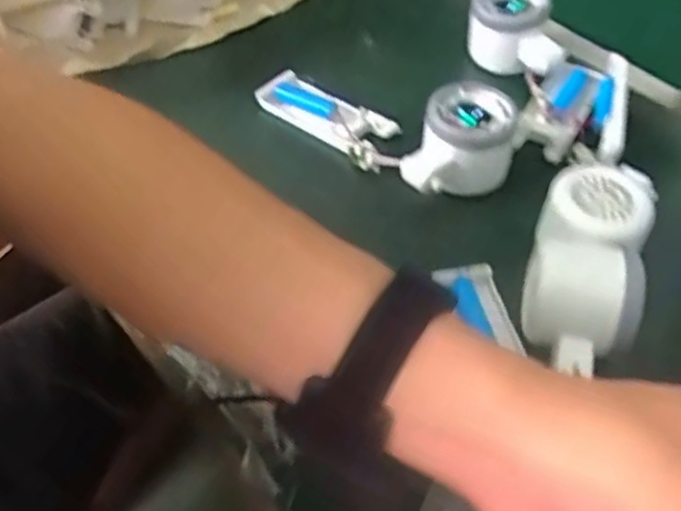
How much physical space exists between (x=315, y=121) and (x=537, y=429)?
1.190 feet

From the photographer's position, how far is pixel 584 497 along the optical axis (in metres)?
0.23

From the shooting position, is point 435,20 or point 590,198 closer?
point 590,198

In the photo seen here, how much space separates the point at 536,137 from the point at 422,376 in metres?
0.35

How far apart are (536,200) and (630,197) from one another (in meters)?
0.07

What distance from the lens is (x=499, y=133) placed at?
46.4 centimetres

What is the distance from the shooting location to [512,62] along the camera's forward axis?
0.60 m

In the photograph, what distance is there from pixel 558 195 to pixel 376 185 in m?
0.13

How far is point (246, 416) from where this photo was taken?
37.9 centimetres

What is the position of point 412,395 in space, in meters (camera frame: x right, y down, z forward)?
(0.024, 0.047, 0.242)

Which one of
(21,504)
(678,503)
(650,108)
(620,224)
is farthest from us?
(650,108)

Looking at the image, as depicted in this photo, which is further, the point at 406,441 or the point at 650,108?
the point at 650,108

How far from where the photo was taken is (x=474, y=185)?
19.36 inches

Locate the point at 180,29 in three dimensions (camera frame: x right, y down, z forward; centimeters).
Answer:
(-13.9, -19.6, 62.8)

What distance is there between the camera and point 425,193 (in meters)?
0.47

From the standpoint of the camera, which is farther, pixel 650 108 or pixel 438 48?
pixel 438 48

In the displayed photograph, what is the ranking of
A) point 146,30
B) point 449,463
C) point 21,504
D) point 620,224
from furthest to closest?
1. point 146,30
2. point 21,504
3. point 620,224
4. point 449,463

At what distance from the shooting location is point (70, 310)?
675 millimetres

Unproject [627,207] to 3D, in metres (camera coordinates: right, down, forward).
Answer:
(0.172, -0.029, 0.430)

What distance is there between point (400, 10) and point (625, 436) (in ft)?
1.84

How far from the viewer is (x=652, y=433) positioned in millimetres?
222

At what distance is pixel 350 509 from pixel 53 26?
0.47m

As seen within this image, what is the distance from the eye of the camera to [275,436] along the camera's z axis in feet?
1.22
